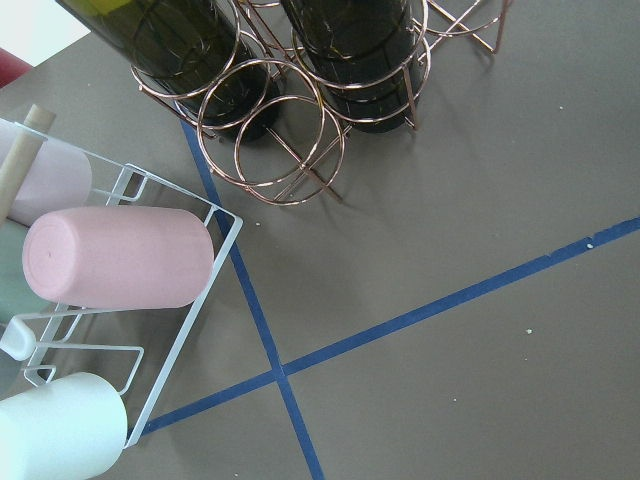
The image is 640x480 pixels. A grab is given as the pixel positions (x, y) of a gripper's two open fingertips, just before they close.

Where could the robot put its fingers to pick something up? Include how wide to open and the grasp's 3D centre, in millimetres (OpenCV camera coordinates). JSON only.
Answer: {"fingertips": [[77, 200], [117, 319]], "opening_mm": 85, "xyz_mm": [-142, 10, 296]}

